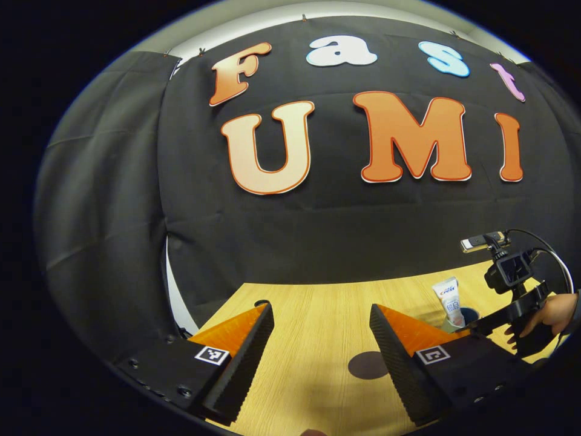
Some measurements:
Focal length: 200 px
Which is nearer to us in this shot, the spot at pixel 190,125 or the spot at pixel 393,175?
The spot at pixel 393,175.
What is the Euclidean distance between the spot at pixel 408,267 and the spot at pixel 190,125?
About 105.4 cm.
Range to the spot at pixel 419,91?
About 38.1 cm.
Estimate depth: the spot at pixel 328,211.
About 60.5 cm.
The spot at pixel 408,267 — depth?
About 58.6 cm.
